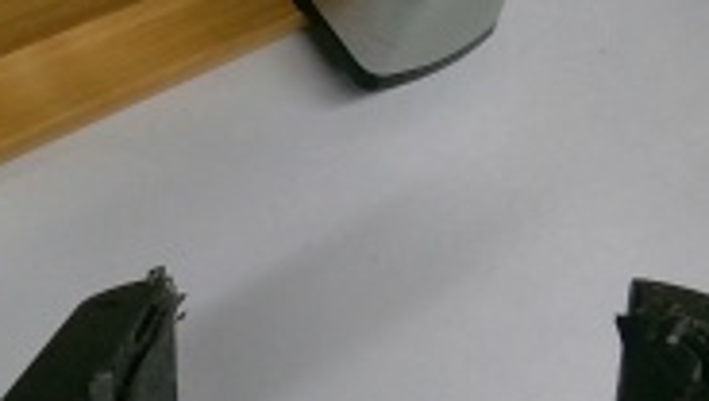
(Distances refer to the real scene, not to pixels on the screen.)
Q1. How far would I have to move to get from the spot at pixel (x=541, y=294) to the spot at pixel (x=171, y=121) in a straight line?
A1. 10.9 cm

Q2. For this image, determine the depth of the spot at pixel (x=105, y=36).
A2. 21.0 cm

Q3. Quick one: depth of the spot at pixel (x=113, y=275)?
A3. 19.3 cm

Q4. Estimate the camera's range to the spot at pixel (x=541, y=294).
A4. 23.0 cm

